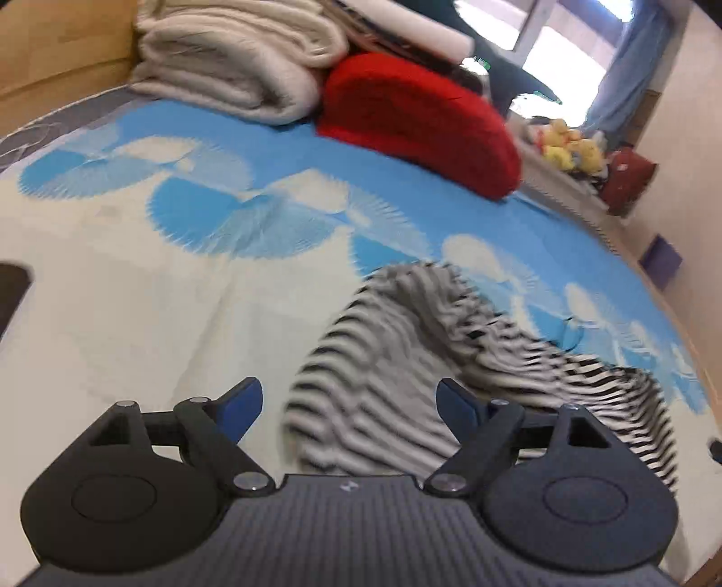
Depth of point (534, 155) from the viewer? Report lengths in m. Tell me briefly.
Somewhere near 1.213m.
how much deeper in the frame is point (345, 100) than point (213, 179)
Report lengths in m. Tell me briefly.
My estimate is 0.245m.
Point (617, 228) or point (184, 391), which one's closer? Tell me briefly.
The closer one is point (184, 391).
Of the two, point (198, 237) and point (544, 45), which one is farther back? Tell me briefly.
Point (544, 45) is further.
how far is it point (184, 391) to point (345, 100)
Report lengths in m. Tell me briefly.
My estimate is 0.742m.
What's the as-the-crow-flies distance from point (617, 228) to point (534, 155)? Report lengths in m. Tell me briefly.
They're about 0.675m apart.
